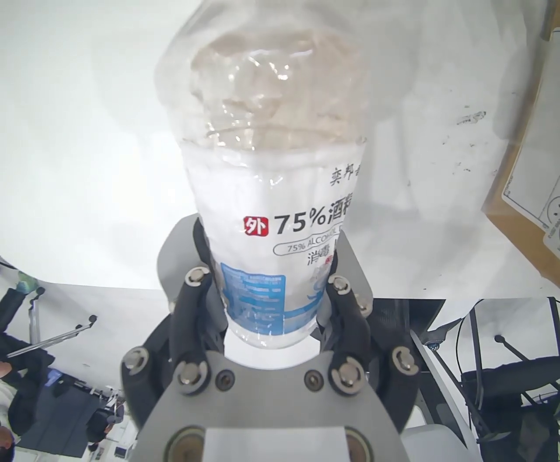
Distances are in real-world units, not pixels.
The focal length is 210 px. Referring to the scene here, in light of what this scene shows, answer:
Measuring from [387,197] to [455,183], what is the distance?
36 mm

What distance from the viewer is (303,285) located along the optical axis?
3.39 inches

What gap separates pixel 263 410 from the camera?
52 mm

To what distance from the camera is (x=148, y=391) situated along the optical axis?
0.062m

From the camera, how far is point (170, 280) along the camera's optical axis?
96 mm

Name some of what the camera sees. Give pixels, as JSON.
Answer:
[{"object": "clear bottle", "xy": [274, 174]}, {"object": "white printed sticker", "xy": [533, 192]}]

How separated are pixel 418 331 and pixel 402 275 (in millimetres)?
747

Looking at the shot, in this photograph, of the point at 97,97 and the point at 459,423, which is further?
the point at 459,423

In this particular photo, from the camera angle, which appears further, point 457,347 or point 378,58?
point 457,347

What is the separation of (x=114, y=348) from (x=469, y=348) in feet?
10.321

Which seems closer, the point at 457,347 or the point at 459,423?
the point at 459,423

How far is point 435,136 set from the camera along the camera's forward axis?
98mm

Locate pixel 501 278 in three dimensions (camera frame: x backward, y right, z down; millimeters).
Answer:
(-156, 185, 37)

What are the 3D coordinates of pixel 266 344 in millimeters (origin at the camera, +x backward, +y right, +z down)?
(-109, -3, 59)

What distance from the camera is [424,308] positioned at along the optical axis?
0.650 m

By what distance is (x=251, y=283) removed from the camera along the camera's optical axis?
8.2 cm

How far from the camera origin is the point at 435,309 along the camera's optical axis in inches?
24.42

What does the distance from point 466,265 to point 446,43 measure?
0.148 meters
